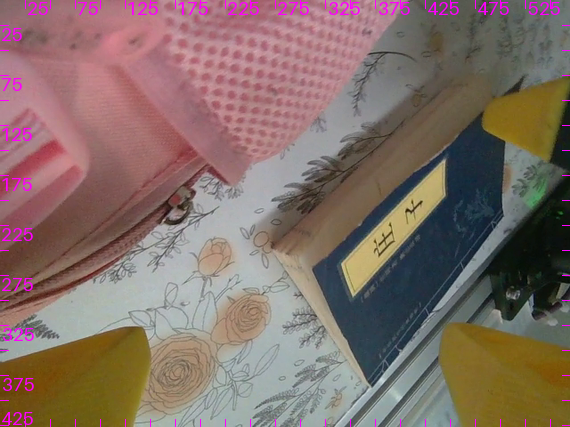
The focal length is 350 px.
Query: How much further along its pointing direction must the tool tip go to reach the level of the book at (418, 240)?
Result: 0.117 meters
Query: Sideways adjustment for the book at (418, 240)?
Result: right: 0.078 meters
